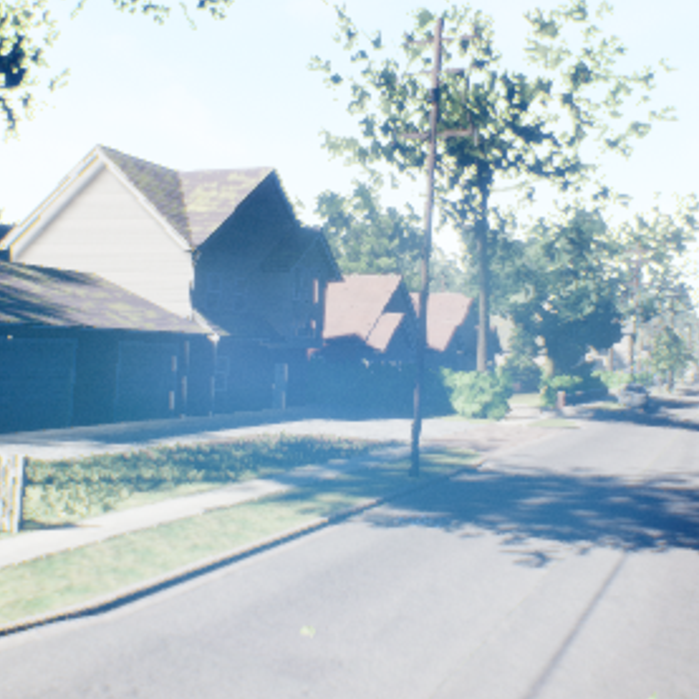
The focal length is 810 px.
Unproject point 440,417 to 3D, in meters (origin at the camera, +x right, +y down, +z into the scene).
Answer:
(4.54, 3.29, 40.06)

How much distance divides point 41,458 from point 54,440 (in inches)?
135

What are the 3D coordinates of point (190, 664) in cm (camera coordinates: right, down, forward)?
(-166, 330, 875)

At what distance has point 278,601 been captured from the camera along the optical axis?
11.0 meters

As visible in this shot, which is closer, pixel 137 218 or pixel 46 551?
pixel 46 551

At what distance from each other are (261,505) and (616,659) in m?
8.52

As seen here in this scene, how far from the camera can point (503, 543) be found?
14.8 metres

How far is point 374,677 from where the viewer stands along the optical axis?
8676 mm

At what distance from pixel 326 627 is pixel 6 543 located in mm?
5652

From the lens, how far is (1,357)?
25.2m

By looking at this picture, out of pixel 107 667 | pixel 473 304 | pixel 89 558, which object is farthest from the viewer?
pixel 473 304

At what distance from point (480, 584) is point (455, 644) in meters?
2.62

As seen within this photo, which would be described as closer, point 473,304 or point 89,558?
point 89,558

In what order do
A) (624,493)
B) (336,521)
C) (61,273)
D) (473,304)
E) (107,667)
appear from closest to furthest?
(107,667) → (336,521) → (624,493) → (61,273) → (473,304)

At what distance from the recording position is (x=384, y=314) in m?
49.4

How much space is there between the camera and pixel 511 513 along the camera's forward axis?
17.6 m

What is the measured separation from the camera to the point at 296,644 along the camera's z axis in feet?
31.2

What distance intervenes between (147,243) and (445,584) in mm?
25396

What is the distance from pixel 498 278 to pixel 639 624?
5250 cm

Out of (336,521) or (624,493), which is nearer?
(336,521)

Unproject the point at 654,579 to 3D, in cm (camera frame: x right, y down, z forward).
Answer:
(490, 365, 1301)

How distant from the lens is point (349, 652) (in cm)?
934

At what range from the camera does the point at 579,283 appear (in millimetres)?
60049
